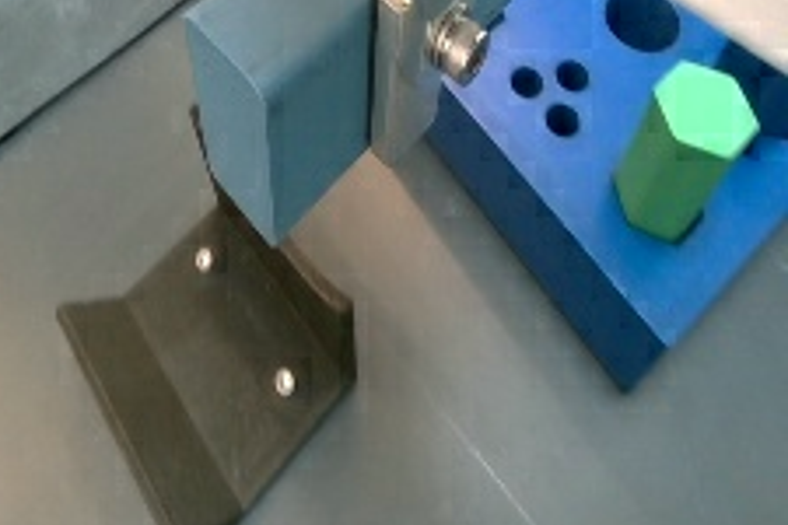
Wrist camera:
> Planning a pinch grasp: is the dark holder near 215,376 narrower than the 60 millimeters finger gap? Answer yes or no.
No.
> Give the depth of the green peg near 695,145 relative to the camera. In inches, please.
8.9 inches.
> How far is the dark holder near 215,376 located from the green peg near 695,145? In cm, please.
24.2 centimeters.
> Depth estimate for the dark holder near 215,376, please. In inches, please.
11.6 inches.
